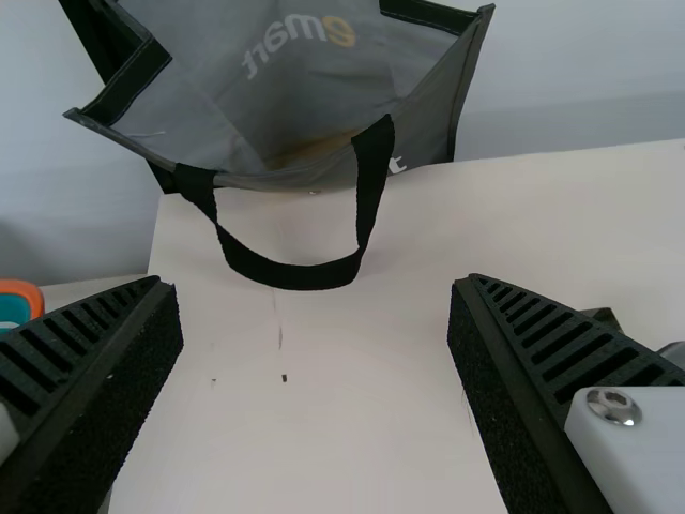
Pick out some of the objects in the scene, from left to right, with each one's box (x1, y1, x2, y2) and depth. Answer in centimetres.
- black plastic object: [0, 276, 183, 514], 7.7 cm
- orange and teal object: [0, 279, 45, 333], 34.3 cm
- gray shopping bag: [65, 0, 494, 289], 50.6 cm

